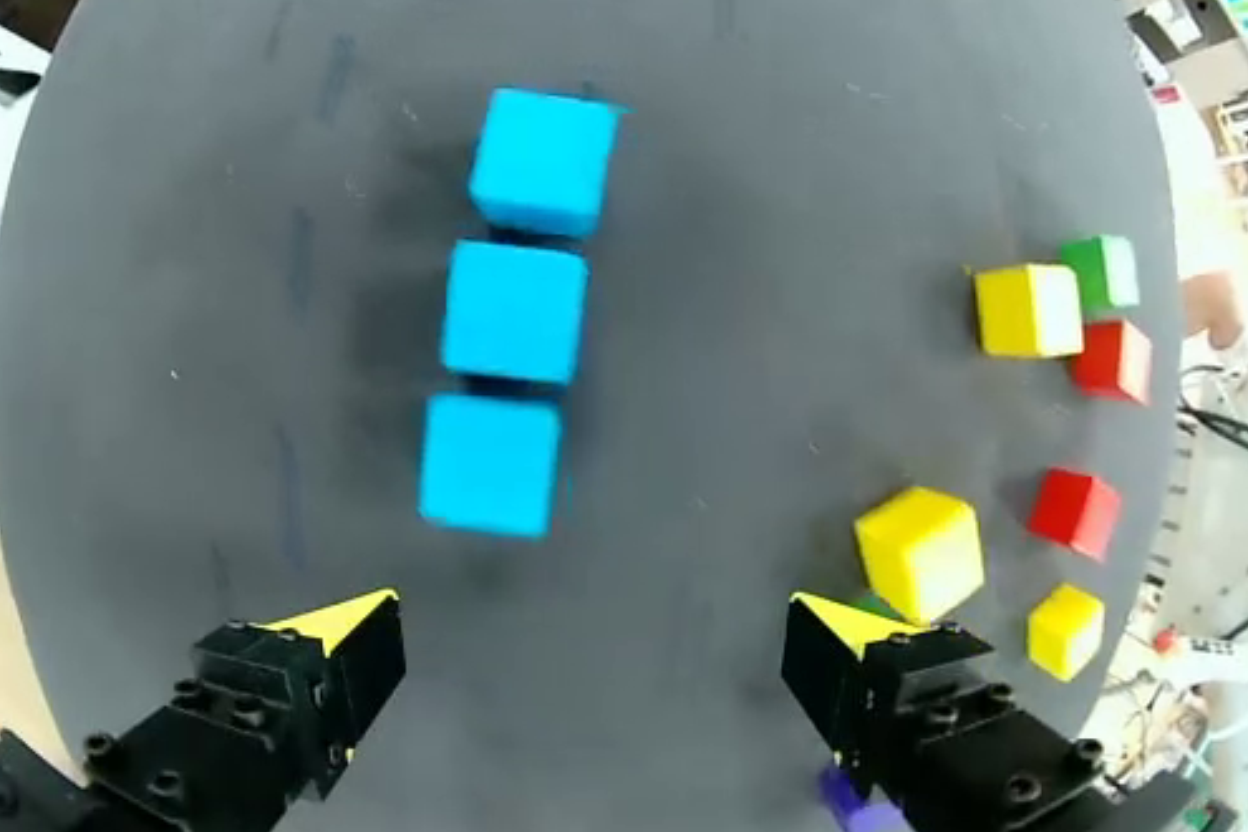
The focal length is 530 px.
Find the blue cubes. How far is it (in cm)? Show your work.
Pixel: (515, 313)
Edges: (447, 305), (580, 320)
Size in the image = √((580 - 447)² + (320 - 305)²) = 134 px
Actual size ≈ 3.1 cm
Distance from the camera = focal length · actual size / size in the image = 530 · 3.1 / 134 = 12.3 cm
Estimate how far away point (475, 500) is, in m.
0.12
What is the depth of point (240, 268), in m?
0.14
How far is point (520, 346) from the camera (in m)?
0.12
